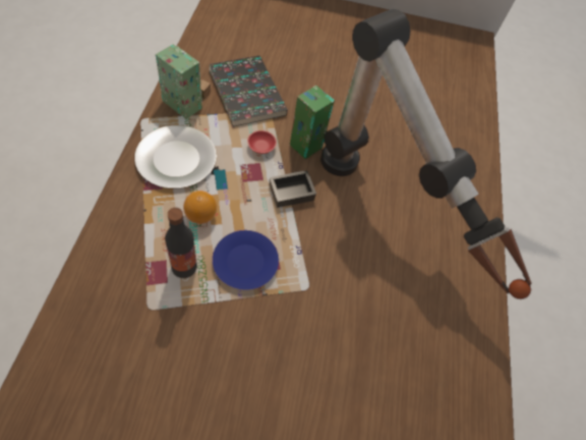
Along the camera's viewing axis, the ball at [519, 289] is 0.98 m out.
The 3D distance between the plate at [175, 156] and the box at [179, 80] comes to 0.20 m.
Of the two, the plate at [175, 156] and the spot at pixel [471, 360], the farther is the plate at [175, 156].
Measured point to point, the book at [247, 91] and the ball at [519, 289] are 0.89 m apart.
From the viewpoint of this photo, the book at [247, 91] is 1.41 m away.
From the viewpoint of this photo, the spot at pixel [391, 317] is 1.12 m away.
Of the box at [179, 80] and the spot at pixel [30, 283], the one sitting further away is the spot at pixel [30, 283].
